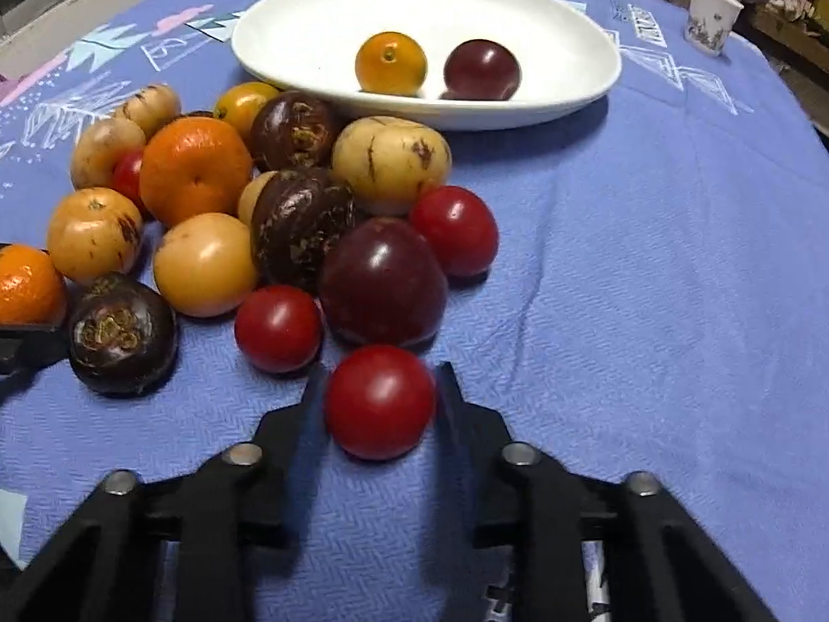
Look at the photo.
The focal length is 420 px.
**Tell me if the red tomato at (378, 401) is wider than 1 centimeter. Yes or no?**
Yes

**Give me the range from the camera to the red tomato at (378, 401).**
About 10.0 centimeters from the camera.

